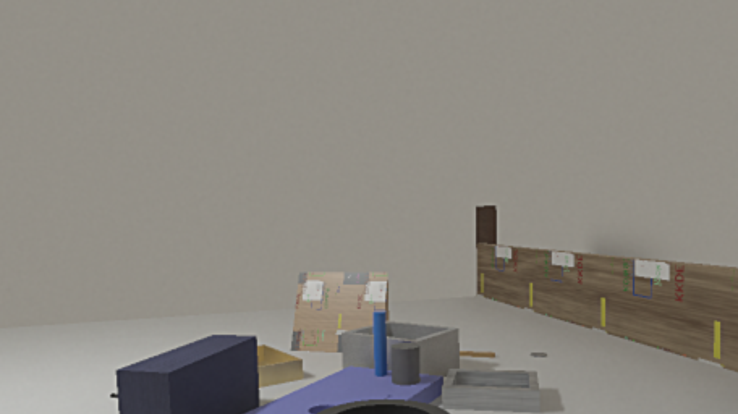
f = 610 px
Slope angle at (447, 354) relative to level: 90 degrees
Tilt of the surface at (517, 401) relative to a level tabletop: 90 degrees
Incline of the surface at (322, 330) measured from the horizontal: 70 degrees
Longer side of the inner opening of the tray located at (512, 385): 0.08 m
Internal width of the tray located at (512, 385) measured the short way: 0.06 m
